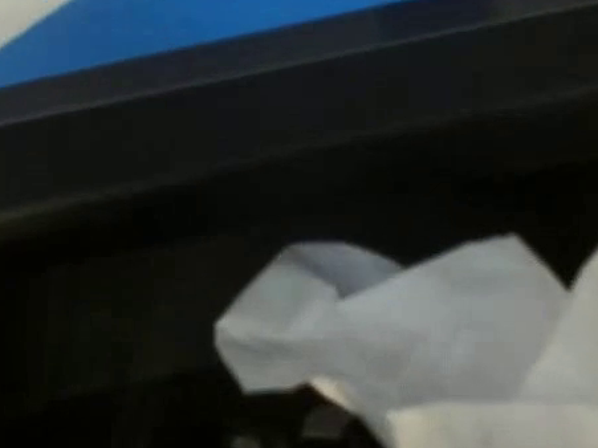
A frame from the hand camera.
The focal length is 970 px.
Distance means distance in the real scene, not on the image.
Input: Between point (300, 281) and point (432, 151), what's the distance? No need to be exact.
Output: 3 centimeters
Input: Between point (55, 105) and point (527, 9), what's the distance? No need to be exact.
Output: 8 centimeters
Input: Between point (92, 253) and point (287, 180), what's the distance? No need to be exact.
Output: 4 centimeters
